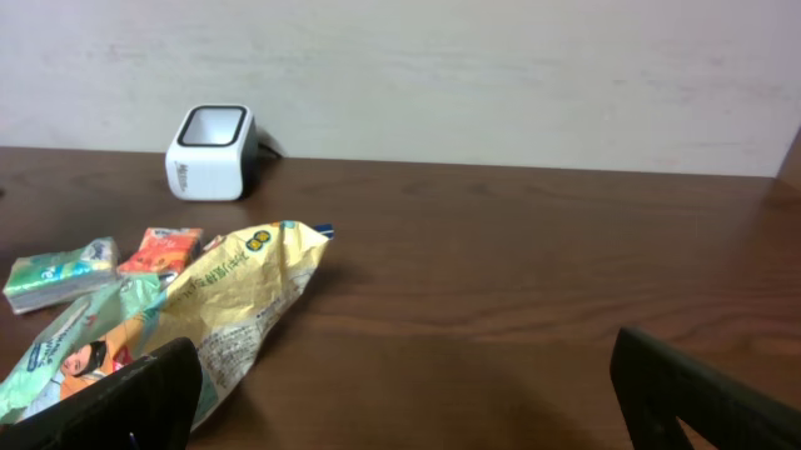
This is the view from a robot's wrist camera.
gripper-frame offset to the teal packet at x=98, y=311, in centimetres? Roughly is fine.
The fingertips will meet the teal packet at x=98, y=311 after a gripper-frame move of 20 centimetres left, 10 centimetres down and 15 centimetres forward.
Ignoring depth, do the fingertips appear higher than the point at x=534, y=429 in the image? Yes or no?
Yes.
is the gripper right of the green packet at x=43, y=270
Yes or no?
yes
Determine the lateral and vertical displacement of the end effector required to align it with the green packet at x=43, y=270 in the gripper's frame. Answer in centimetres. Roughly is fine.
The gripper should go 29 centimetres left and 10 centimetres down.
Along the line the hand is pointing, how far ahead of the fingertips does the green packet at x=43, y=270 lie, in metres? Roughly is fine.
Looks like 0.21 metres.
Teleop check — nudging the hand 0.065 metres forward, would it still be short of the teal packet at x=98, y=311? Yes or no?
yes
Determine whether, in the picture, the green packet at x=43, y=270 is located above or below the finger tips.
The green packet at x=43, y=270 appears above the finger tips in the picture.
